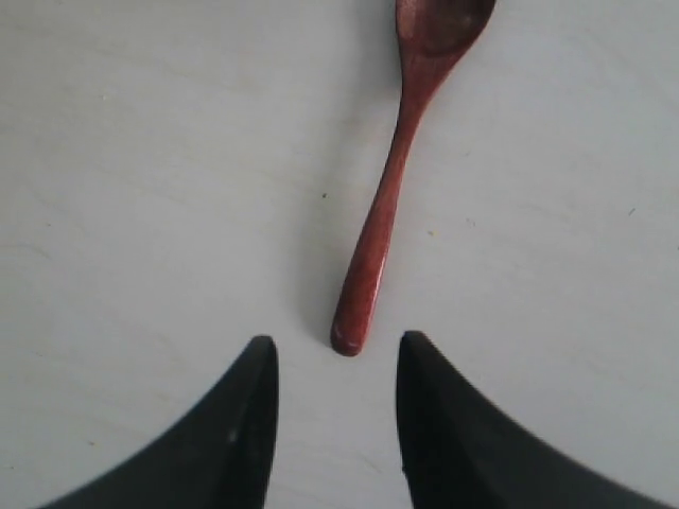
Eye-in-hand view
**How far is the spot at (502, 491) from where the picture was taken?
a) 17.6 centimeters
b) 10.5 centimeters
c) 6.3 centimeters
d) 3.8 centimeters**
c

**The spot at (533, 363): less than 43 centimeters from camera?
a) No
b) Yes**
b

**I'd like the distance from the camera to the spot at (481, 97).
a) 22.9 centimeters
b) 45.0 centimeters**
a

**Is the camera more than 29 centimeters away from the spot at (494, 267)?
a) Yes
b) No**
b

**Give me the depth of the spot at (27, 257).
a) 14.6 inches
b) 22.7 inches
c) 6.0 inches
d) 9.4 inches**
d

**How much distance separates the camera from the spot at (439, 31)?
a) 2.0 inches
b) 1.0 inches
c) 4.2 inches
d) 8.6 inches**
d

